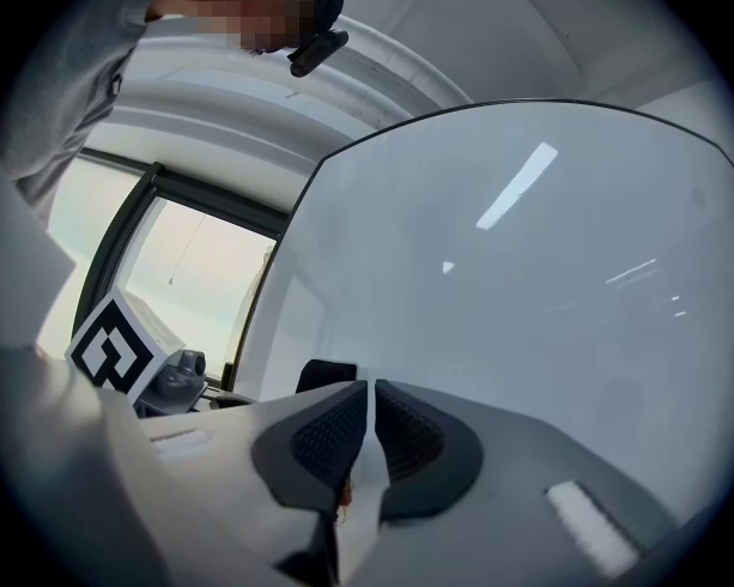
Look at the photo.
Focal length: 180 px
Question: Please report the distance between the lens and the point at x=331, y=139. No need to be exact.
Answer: 0.64 meters

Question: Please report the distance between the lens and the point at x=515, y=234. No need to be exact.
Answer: 0.14 meters

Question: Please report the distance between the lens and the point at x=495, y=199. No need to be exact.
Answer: 0.16 meters

